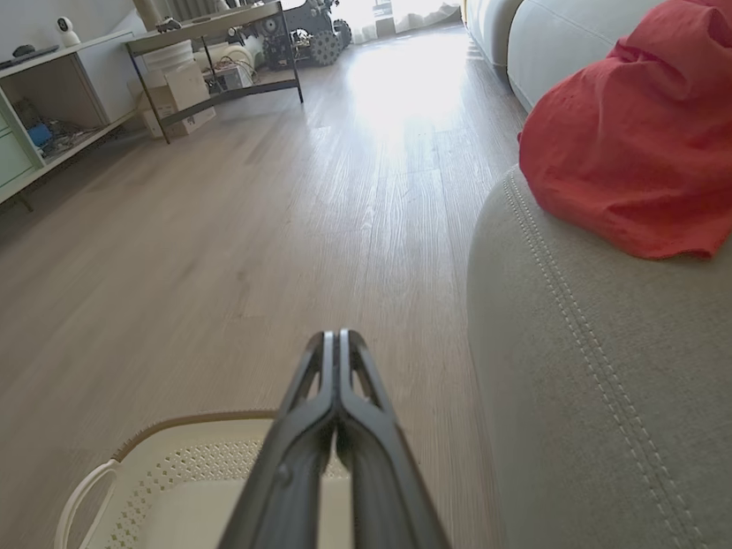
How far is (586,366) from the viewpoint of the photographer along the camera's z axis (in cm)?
26.6

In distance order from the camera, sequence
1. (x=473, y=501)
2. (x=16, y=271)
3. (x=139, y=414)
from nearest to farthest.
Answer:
(x=473, y=501)
(x=139, y=414)
(x=16, y=271)

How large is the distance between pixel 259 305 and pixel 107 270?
588 millimetres

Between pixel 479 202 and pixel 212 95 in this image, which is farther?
pixel 212 95

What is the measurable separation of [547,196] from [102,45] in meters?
2.373

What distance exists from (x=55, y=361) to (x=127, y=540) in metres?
0.621

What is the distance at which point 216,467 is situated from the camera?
0.504 m

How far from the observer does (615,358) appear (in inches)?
10.05

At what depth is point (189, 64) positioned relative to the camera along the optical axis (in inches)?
89.22

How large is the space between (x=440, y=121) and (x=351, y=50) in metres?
2.111

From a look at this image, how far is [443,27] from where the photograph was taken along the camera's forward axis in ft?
10.922

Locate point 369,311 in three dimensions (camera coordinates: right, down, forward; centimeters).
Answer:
(0.5, 7.2, 85.6)

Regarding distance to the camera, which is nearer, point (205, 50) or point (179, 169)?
point (179, 169)

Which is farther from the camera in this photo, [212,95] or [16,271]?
[212,95]

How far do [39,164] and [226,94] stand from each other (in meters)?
1.076

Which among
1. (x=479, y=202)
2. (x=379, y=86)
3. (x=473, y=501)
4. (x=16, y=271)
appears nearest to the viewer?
(x=473, y=501)

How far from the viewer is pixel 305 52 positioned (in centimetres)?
314.9

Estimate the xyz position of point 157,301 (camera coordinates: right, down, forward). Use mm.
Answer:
(-502, 66, 1024)

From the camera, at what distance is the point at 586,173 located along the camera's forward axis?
313 millimetres

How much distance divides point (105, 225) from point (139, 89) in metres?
1.124

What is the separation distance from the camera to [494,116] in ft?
5.188

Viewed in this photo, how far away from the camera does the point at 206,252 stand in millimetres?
1177

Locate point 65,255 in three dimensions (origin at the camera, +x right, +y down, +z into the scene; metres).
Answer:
(-0.978, -0.061, 1.357)
